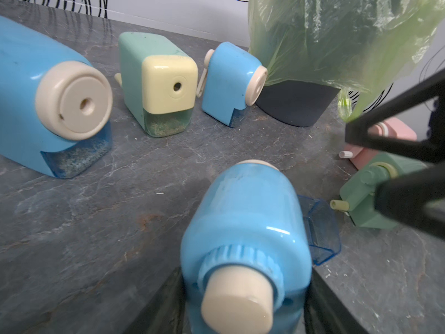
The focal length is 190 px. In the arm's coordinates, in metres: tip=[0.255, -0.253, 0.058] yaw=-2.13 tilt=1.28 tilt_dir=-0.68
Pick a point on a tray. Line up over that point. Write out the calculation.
Tray: pixel (321, 230)
Spot straight below the gripper: (242, 274)
Offset right in the image ≈ 0.115 m
Offset up in the image ≈ 0.069 m
Image right, in the arm's axes = (cos(yaw), sin(yaw)) = (cos(-2.13), sin(-2.13)) = (-0.531, -0.848)
Image up, in the arm's axes = (-sin(yaw), cos(yaw)) = (0.848, -0.531)
Move = offset right * image right + offset up * image up = 0.115 * (-0.531, -0.848) + 0.069 * (0.848, -0.531) = (-0.003, -0.134) m
New position = tip + move = (0.255, -0.253) + (-0.003, -0.134) = (0.252, -0.387) m
Length of the move = sqrt((-0.003)^2 + (-0.134)^2) = 0.134 m
Lined up to begin with (within 0.02 m)? 0.134 >= 0.02, so no
